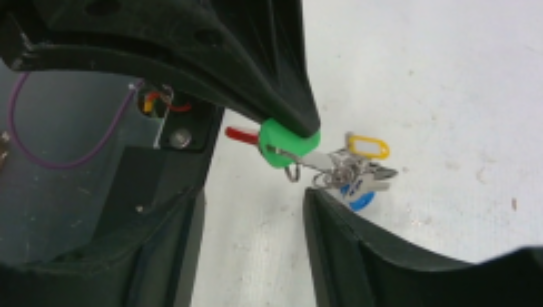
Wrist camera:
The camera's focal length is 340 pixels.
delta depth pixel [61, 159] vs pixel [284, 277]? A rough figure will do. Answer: Approx. 13 cm
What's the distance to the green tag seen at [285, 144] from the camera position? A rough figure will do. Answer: Approx. 15 cm
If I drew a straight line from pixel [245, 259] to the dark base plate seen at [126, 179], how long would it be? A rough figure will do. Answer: Approx. 20 cm
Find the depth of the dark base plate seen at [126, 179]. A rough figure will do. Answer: Approx. 46 cm
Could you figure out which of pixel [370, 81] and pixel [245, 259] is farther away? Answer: Pixel [370, 81]
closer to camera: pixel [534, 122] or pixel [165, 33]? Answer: Pixel [165, 33]
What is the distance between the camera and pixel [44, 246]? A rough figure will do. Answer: Approx. 44 cm
